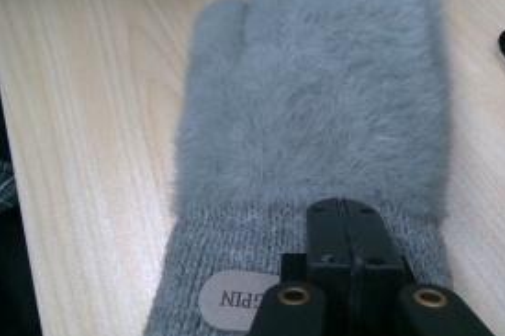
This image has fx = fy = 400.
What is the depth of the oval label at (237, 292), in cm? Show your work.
Physical size ≈ 1.3 cm
Opposite edges: (233, 329), (241, 270)
Size in the image = sqrt((241 - 233)^2 + (329 - 270)^2) = 60 px
Depth = focal length * physical size / size in the image = 400 * 1.3 / 60 = 8.7 cm
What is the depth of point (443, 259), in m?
0.10
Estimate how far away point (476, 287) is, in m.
0.12
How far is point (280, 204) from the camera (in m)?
0.11
